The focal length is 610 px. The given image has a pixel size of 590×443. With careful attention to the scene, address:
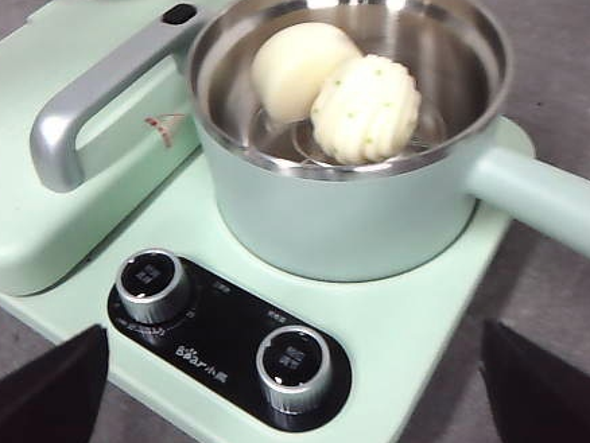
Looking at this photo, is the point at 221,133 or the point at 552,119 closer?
the point at 221,133

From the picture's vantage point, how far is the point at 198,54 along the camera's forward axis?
0.988 ft

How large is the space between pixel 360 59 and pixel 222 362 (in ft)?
0.54

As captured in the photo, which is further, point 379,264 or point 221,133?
point 379,264

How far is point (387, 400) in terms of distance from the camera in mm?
276

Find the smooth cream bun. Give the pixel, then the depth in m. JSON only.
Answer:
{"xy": [302, 67], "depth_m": 0.321}

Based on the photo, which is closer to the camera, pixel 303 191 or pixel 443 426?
pixel 303 191

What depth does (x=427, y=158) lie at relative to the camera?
0.26 meters

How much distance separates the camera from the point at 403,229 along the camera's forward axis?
28.8 centimetres

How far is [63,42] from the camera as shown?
40.6 centimetres

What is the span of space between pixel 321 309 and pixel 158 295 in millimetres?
81

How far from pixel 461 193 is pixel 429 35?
3.86 inches

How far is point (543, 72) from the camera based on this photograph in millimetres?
498

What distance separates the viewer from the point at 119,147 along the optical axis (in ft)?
1.10

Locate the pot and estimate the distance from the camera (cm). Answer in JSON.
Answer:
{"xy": [364, 213], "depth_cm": 27.3}

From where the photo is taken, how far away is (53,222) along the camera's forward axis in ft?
1.02

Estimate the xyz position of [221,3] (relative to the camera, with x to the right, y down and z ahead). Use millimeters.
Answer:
(-52, -154, 422)

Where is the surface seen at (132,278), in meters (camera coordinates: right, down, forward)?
(-0.080, 0.028, 0.300)

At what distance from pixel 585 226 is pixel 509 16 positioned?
1.168 ft
